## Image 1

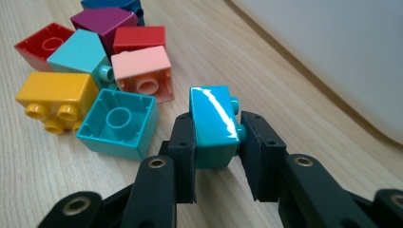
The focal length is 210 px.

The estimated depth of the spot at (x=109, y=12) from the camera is 5.6 inches.
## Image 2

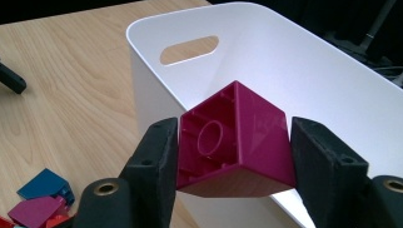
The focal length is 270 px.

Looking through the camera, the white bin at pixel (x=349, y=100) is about 10.7 inches away.
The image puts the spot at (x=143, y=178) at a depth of 2.7 inches.
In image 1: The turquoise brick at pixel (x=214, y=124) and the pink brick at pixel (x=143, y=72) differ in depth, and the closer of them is the turquoise brick.
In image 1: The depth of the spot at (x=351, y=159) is 4.9 inches.
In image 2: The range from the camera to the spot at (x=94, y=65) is 17.2 inches.
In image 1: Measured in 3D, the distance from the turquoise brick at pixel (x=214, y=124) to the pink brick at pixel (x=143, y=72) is 2.2 inches.
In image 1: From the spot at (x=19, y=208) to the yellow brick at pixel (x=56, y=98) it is 2.3 inches.
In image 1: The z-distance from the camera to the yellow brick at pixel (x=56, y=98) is 4.0 inches.
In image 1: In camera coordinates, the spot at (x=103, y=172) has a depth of 4.5 inches.
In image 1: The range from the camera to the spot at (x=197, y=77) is 6.1 inches.
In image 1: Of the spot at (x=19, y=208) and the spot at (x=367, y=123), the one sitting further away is the spot at (x=367, y=123).
